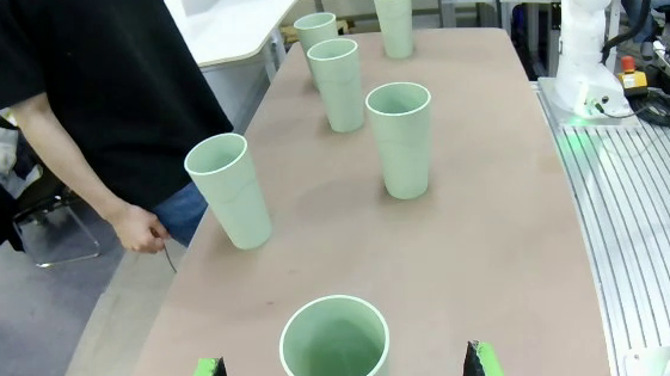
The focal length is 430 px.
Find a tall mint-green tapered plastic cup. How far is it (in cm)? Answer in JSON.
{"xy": [232, 177], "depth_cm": 54.0}
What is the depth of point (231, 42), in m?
1.335
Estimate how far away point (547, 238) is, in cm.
55.0
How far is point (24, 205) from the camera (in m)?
2.036
